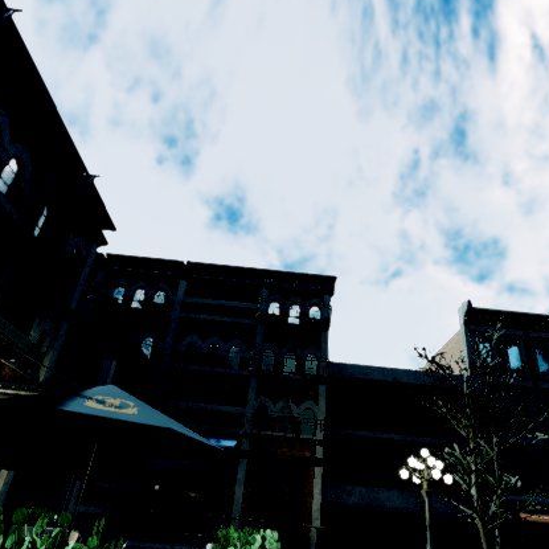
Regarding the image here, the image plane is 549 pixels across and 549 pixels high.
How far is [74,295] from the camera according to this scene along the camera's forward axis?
1274 centimetres

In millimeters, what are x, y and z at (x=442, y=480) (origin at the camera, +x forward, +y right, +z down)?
(18410, 7666, 9456)

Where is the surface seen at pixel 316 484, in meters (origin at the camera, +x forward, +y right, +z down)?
(15.94, 1.68, 8.27)

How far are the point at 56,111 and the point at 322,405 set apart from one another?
13.8m

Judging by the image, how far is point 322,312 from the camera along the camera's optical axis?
20097 mm

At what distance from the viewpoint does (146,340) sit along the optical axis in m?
17.7

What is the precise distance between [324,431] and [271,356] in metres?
3.68

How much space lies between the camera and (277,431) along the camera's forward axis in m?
17.3

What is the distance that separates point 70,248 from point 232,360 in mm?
8833

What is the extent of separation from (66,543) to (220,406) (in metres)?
16.9

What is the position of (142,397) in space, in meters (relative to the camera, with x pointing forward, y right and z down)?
(16.98, -5.30, 5.05)

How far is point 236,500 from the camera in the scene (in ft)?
51.2

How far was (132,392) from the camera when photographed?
52.0 feet

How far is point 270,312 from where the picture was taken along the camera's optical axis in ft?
66.5

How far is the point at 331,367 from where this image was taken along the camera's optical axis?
68.7 ft

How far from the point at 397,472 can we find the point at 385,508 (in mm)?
1627

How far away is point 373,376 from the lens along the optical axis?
20713mm
